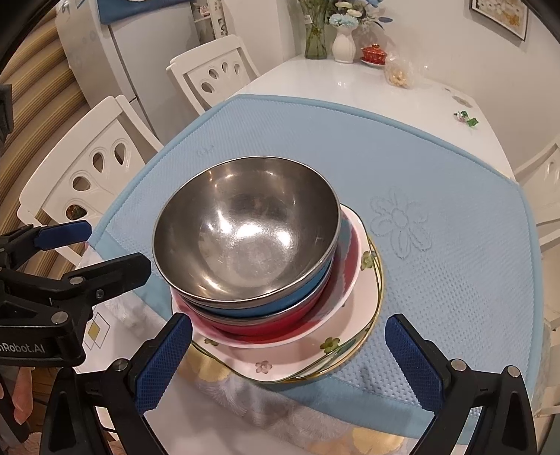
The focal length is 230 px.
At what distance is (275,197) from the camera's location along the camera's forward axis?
6.71 inches

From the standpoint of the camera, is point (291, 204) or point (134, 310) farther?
point (134, 310)

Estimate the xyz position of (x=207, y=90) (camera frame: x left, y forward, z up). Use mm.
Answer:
(219, 587, 420)

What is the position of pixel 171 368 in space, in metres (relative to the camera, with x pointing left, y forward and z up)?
(0.049, 0.080, -0.062)

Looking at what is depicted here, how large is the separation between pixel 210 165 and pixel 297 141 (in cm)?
14.9

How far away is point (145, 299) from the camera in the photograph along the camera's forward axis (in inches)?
9.32

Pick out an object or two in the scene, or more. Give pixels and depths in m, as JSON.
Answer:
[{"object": "table", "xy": [321, 79], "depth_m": 0.575}, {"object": "floral plate", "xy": [314, 353], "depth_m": 0.157}, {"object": "blue mat", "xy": [451, 179], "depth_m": 0.292}]

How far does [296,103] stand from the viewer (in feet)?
1.483

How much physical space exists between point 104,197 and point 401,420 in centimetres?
63.5

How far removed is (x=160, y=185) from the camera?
351mm

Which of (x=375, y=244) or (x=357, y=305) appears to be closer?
(x=357, y=305)

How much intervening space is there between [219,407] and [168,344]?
0.490 ft

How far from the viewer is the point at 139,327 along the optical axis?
0.218 m

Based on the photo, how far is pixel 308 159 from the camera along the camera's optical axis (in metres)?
0.339

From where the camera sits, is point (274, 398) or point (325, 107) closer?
point (274, 398)

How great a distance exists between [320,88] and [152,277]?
58.0cm

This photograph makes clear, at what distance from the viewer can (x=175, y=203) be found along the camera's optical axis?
0.156 meters

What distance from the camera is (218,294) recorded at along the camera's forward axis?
0.148 metres
